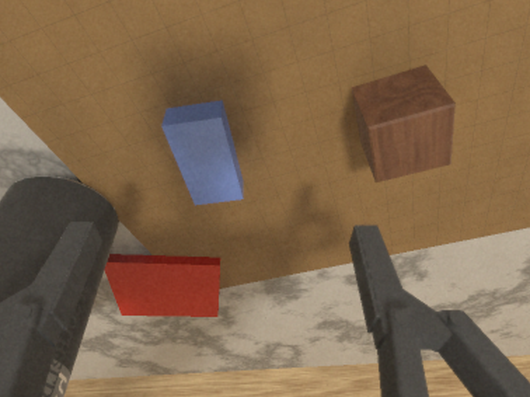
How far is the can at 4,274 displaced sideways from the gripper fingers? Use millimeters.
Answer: left by 101 millimeters
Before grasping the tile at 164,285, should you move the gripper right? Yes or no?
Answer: no
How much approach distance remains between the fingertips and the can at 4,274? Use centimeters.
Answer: 0.6 centimeters
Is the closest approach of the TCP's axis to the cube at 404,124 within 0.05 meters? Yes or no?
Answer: no
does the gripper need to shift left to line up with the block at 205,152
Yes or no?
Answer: yes
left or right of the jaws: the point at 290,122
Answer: right
